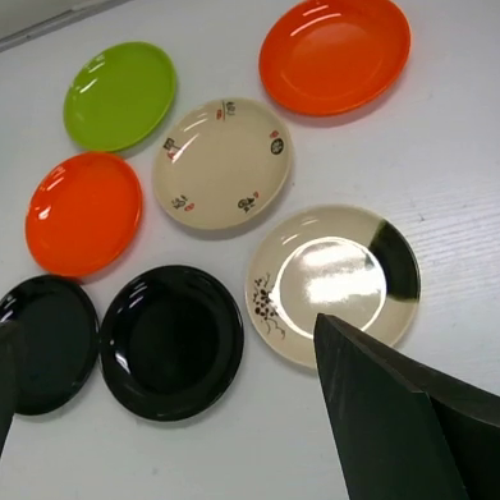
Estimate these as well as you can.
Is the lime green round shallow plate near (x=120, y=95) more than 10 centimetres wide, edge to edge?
yes
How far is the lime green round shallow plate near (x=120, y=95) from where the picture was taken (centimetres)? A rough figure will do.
61
